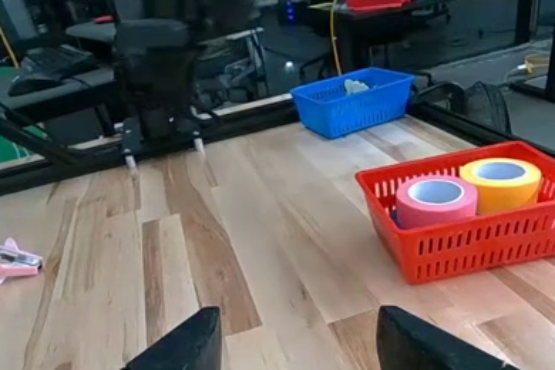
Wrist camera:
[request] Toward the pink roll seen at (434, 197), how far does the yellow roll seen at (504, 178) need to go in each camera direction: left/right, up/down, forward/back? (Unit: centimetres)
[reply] left: 6 cm / down: 2 cm / back: 1 cm
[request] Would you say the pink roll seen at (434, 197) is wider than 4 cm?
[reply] yes
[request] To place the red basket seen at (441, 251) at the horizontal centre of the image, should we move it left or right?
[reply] left
